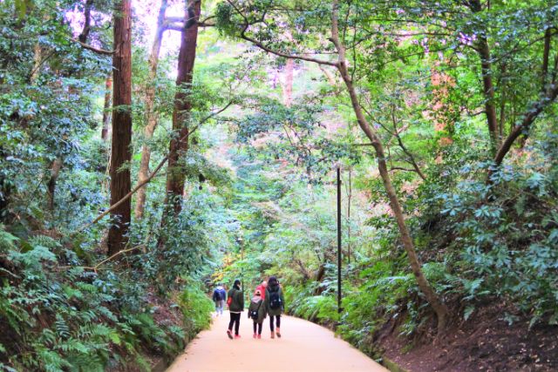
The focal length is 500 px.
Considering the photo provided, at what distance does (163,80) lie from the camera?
35.5ft

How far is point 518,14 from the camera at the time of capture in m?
6.95

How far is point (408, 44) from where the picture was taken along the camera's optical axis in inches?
484

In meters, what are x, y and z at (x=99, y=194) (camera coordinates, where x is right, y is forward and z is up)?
(-3.96, 11.03, -0.19)

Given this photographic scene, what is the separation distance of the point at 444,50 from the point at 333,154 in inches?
127

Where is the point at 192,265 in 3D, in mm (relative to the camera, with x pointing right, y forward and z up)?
(-1703, 9805, -1558)

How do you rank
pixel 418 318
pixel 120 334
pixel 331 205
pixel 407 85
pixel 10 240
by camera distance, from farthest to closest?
1. pixel 331 205
2. pixel 407 85
3. pixel 418 318
4. pixel 120 334
5. pixel 10 240

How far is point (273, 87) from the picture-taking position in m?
13.7

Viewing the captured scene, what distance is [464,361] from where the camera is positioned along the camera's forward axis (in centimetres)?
690

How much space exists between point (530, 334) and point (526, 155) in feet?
10.00

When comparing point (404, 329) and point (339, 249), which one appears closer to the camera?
point (404, 329)

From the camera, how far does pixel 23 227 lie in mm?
7246

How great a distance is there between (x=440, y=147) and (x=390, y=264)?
345cm

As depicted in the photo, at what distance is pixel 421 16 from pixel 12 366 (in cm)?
883

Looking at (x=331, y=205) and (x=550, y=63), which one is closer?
(x=550, y=63)

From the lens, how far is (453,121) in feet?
37.8

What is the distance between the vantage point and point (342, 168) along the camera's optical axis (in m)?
19.0

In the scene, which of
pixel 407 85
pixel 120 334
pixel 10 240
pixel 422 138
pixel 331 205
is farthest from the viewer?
pixel 331 205

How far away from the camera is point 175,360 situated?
948 cm

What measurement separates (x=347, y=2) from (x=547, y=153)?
4.93m

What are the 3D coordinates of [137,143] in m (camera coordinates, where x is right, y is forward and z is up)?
(-2.99, 10.54, 0.90)

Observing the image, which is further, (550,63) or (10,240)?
(550,63)

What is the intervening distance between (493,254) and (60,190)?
899 centimetres
